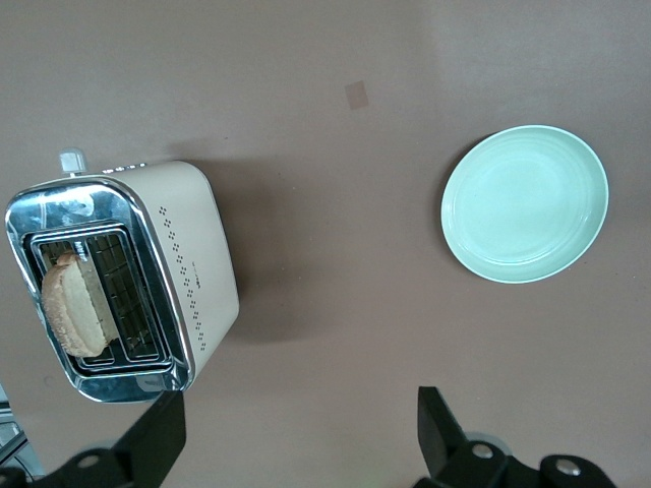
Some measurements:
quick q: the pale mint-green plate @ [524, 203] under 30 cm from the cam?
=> No.
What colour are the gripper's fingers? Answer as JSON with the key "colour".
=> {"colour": "black"}
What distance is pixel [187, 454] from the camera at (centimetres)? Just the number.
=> 69.7
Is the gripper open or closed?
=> The gripper is open.
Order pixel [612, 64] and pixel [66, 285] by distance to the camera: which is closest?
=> pixel [66, 285]
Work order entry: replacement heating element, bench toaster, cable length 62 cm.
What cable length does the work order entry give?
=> 62 cm
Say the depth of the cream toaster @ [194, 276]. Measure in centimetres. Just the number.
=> 43.8
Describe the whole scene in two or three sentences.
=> A toaster with a slice of bread in one of its slots stands on the left of a plain greyish-beige surface, and an empty round plate lies on the right. Two black gripper fingers reach in from the bottom edge, and part of a shiny metallic object shows at the lower left.
